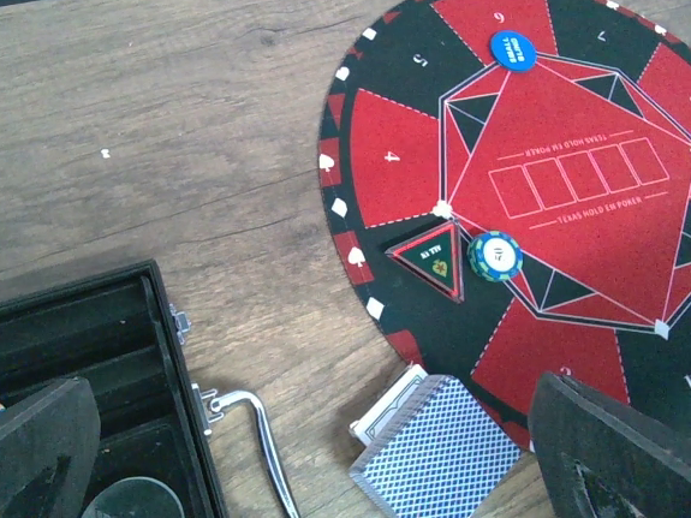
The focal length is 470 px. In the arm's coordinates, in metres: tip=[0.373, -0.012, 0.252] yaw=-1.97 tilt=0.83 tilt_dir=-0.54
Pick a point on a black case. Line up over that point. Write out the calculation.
Black case: pixel (102, 328)
Spot straight below the gripper: (261, 419)
Gap right in the image ≈ -0.106 m
Gap up in the image ≈ 0.056 m
Image right, in the arm's axes = (cos(yaw), sin(yaw)) = (cos(-1.97), sin(-1.97)) = (-0.389, -0.921)
Image up, in the arm's axes = (-sin(yaw), cos(yaw)) = (0.921, -0.389)
Move = gap right × image right + gap up × image up = -0.106 × (-0.389, -0.921) + 0.056 × (0.921, -0.389) = (0.093, 0.076) m
Target = tip + move = (0.373, -0.012) + (0.093, 0.076) = (0.466, 0.064) m
Length of the move = √(0.093² + 0.076²) = 0.120 m
Lined up before moving (within 0.02 m)? 0.120 ≥ 0.02, so no
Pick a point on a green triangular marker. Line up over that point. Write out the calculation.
Green triangular marker: pixel (430, 254)
Spot straight below the gripper: (261, 419)
Gap right in the image ≈ 0.131 m
Gap up in the image ≈ 0.120 m
Image right, in the arm's axes = (cos(yaw), sin(yaw)) = (cos(-1.97), sin(-1.97)) = (-0.389, -0.921)
Image up, in the arm's axes = (-sin(yaw), cos(yaw)) = (0.921, -0.389)
Move = gap right × image right + gap up × image up = 0.131 × (-0.389, -0.921) + 0.120 × (0.921, -0.389) = (0.060, -0.167) m
Target = tip + move = (0.373, -0.012) + (0.060, -0.167) = (0.433, -0.179) m
Length of the move = √(0.060² + (-0.167)²) = 0.177 m
Lined up before moving (within 0.02 m)? 0.177 ≥ 0.02, so no
